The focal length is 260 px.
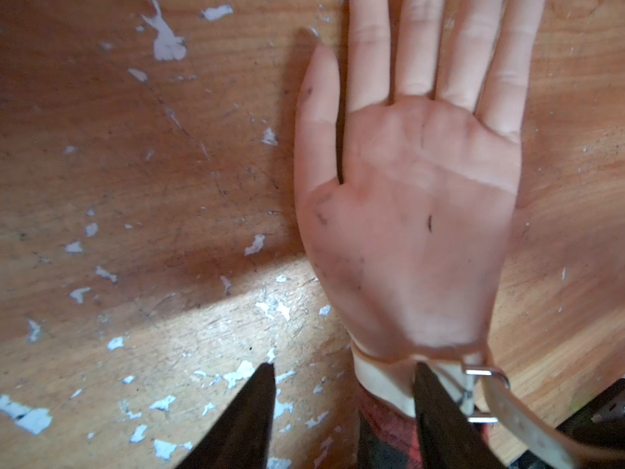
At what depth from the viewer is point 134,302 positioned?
0.115 metres

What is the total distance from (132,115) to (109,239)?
43 mm

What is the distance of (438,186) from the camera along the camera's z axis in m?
0.099

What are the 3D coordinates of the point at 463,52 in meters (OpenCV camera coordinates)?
(0.062, -0.070, 0.099)

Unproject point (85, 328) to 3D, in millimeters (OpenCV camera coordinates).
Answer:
(-86, 33, 112)

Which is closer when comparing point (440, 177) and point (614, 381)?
point (440, 177)

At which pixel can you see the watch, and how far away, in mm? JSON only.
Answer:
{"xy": [384, 377], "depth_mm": 106}

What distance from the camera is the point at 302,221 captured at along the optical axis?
11.0cm

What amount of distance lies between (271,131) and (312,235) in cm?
4.4

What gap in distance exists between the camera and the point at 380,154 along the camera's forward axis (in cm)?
10.3

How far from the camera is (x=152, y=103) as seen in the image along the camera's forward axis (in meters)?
0.099

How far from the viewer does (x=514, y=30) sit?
9.5 centimetres

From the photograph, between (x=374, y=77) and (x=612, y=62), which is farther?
(x=612, y=62)

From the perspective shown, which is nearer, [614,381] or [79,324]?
[79,324]

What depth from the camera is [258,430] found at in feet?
0.279

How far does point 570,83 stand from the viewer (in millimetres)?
153

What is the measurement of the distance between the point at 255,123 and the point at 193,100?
0.022 m
